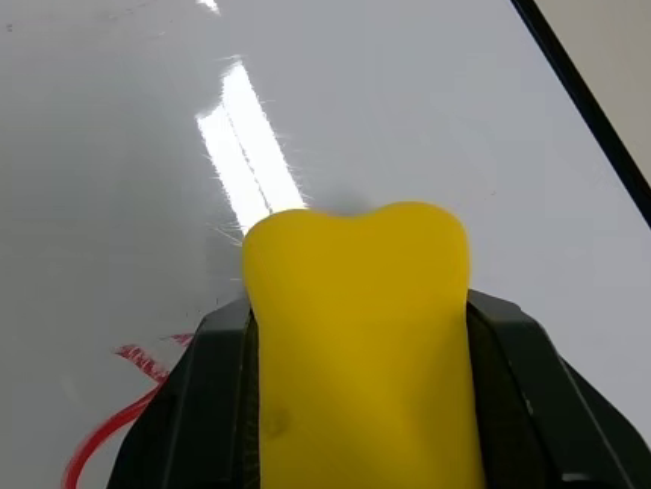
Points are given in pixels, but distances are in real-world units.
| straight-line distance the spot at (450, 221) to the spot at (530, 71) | 5.6 centimeters |
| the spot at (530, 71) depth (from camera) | 13.3 centimeters |
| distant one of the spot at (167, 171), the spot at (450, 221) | The spot at (167, 171) |
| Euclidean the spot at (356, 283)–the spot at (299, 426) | 2.2 centimeters |
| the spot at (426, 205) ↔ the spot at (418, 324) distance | 2.2 centimeters |
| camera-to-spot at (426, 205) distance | 9.8 centimeters |
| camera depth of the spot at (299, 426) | 7.9 centimeters |
